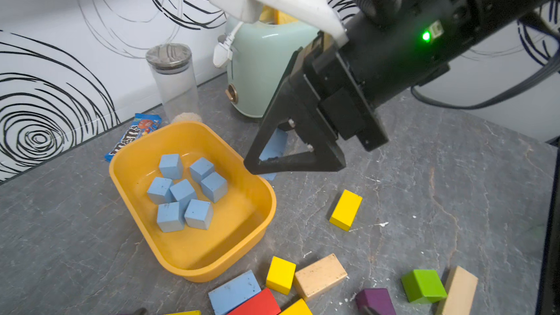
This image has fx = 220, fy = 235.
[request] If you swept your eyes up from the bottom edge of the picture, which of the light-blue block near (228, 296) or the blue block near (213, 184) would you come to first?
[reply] The light-blue block.
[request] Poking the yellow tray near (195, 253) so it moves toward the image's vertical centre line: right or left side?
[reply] Left.
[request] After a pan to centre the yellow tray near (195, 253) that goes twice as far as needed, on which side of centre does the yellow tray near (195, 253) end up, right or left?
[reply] Right.
